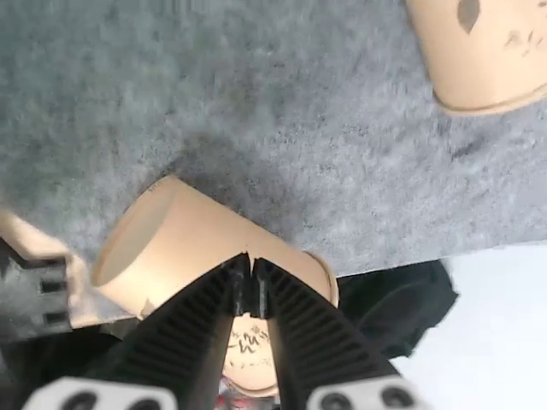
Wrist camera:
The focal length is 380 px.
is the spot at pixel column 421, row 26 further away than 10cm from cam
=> yes
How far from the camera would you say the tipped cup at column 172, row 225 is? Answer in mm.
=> 142mm
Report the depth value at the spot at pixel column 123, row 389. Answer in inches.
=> 2.9in
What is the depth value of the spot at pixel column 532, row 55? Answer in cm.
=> 16.2cm
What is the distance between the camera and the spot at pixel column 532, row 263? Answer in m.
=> 0.676m
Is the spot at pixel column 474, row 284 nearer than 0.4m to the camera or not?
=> no
